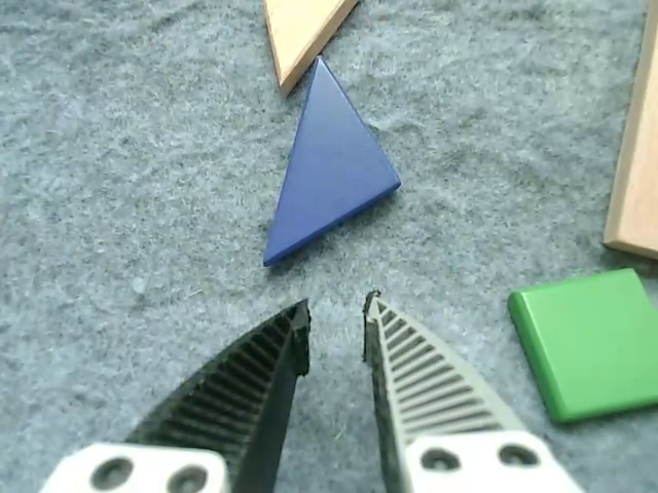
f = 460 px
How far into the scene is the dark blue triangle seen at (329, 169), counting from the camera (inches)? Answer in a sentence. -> Looking through the camera, the dark blue triangle seen at (329, 169) is about 5.4 in away.
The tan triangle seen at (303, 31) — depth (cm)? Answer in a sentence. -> The z-distance from the camera to the tan triangle seen at (303, 31) is 14.4 cm.
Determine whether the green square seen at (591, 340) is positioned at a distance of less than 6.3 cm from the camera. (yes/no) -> no
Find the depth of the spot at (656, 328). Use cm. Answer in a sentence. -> The depth of the spot at (656, 328) is 12.3 cm.
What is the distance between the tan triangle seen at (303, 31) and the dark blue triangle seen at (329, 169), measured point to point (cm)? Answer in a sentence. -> The segment joining the tan triangle seen at (303, 31) and the dark blue triangle seen at (329, 169) has a length of 4.5 cm.
